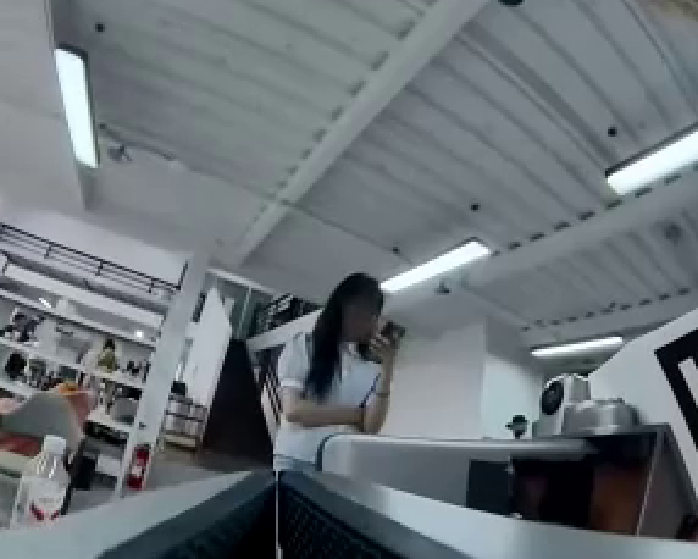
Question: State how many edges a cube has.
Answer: A cube has 12 edges.

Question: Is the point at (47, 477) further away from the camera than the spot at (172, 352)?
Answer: no

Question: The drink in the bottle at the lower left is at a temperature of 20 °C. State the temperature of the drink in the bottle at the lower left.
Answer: 20 °C

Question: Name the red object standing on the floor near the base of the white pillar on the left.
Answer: It is a fire extinguisher.

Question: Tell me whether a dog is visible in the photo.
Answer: No, there is no dog visible in the photo.

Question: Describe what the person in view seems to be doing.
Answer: The person seems to be standing and holding a phone up near their face.

